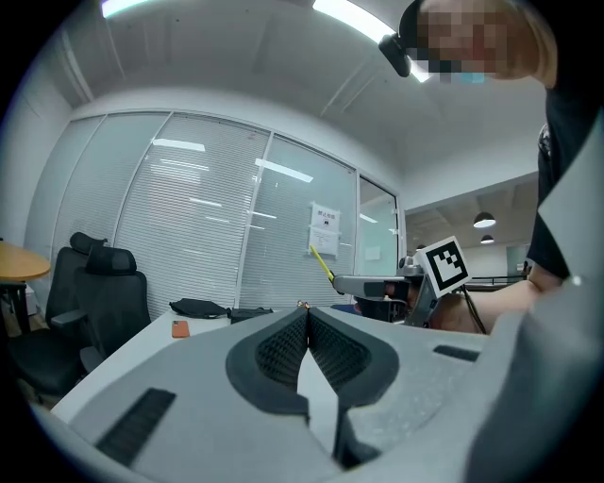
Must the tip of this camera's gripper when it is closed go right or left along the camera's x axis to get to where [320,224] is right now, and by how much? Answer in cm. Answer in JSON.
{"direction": "right", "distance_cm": 14.4}

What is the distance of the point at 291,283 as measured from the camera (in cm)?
111.6

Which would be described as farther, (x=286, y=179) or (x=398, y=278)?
(x=286, y=179)

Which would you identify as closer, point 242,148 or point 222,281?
point 222,281

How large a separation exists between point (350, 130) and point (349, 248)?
66.34 inches

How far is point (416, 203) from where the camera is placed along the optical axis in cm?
176.3

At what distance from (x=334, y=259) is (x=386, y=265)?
89.6cm

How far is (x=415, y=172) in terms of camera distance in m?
1.80

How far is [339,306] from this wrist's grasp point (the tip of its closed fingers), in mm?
1127

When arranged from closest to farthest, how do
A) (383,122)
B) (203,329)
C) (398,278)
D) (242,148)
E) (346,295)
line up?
(398,278)
(203,329)
(242,148)
(346,295)
(383,122)

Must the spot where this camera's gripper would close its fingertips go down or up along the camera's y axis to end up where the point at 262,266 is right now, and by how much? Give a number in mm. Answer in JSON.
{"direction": "down", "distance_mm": 149}

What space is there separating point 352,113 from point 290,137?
1.42m

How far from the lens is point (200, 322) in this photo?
1.937 feet

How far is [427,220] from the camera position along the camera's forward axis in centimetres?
341.1

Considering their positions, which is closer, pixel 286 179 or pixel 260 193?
pixel 260 193

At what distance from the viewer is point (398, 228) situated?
6.091ft

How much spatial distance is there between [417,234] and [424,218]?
50.7 cm

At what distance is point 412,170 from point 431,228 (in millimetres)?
2789

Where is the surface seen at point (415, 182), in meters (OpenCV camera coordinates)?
(1.753, -0.900, 1.801)

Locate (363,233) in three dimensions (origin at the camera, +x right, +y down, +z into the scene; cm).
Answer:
(68.4, -7.3, 154.5)

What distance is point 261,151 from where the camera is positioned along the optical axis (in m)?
1.14

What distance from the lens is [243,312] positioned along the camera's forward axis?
0.70m

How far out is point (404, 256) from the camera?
178.5 centimetres

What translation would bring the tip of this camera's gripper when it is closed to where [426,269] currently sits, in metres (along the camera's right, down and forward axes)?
(0.146, -0.016, 0.035)

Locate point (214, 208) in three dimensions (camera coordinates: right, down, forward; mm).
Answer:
(-653, -228, 936)

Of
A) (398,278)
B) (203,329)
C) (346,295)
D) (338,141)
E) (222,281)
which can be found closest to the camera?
(398,278)

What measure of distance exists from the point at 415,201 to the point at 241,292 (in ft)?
8.17
